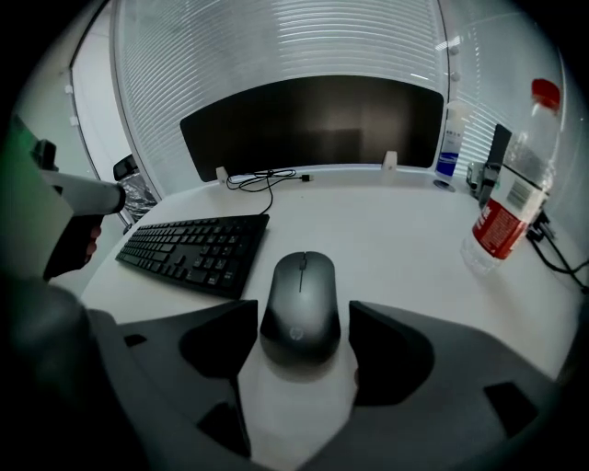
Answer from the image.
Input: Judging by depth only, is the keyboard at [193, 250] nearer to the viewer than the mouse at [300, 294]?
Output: No.
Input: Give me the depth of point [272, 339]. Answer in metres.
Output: 0.076 m.
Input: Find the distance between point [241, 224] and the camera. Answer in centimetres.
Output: 19.6 cm.
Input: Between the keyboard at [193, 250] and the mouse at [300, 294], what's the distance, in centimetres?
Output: 17.0 cm.
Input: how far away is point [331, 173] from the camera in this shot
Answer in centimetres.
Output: 35.9 cm.
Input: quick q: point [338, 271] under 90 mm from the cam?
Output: No.
